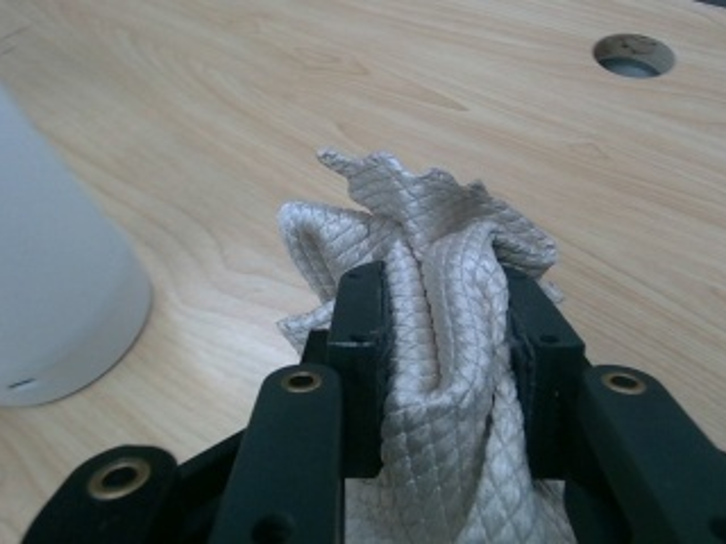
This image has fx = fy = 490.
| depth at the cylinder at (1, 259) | 0.154 m. |
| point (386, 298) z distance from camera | 0.097 m. |
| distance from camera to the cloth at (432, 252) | 0.106 m. |
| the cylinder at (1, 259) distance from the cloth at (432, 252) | 0.133 m. |
